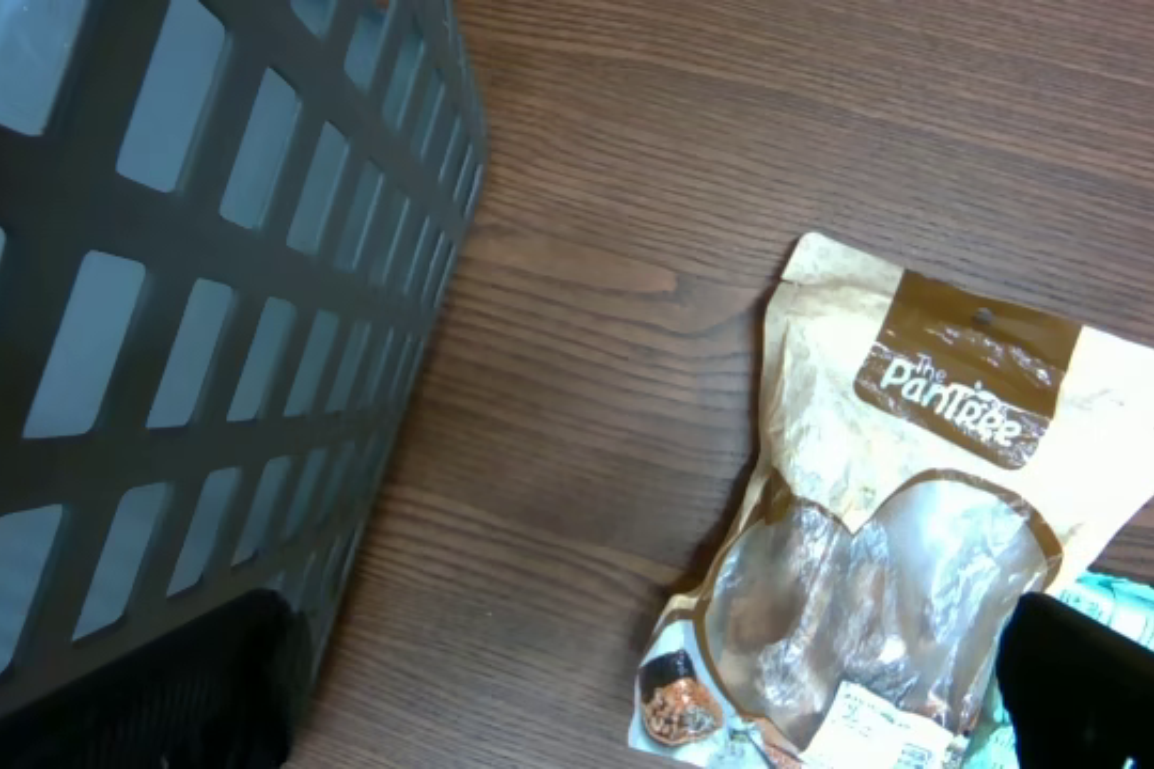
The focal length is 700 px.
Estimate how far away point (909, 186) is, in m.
0.300
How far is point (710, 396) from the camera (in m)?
0.301
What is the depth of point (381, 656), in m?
0.304
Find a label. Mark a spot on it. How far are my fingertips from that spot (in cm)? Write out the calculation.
Where the fingertips would meet: pixel (623, 632), depth ≈ 9.5 cm
Label: pixel (967, 362), depth ≈ 26.2 cm
Ahead = object depth - fingertip depth = 26.2 - 9.5 = 16.7 cm
Right of the fingertips ≈ 12.8 cm
Down from the fingertips ≈ -4.3 cm
Straight-line distance = √(ahead² + right² + down²) = √(16.7² + 12.8² + (-4.3)²) = 21.5 cm
